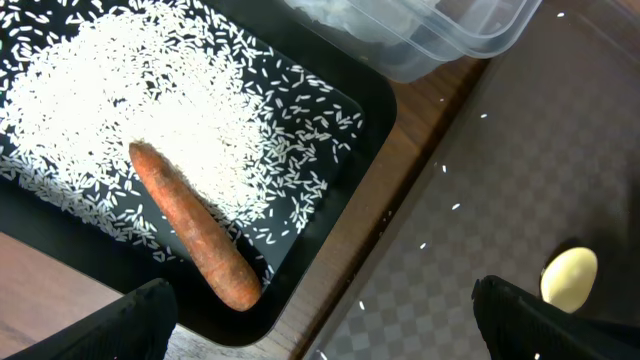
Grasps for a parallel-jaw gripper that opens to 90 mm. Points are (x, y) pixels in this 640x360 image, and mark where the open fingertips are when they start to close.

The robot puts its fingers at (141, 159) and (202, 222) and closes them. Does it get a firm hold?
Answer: No

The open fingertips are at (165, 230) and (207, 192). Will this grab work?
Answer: Yes

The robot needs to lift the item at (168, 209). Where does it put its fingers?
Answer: [[167, 241], [223, 201]]

